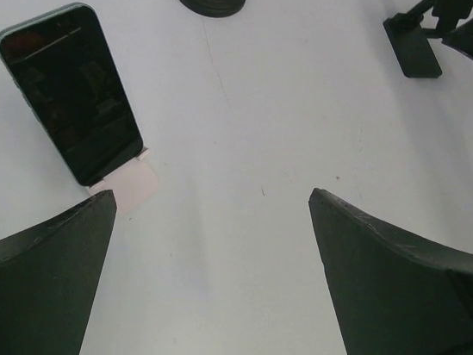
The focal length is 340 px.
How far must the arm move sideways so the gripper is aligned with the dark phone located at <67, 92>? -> left: 109 millimetres
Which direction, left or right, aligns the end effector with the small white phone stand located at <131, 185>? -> left
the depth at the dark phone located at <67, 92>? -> 251 millimetres
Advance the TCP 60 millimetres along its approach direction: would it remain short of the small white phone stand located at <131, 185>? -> yep
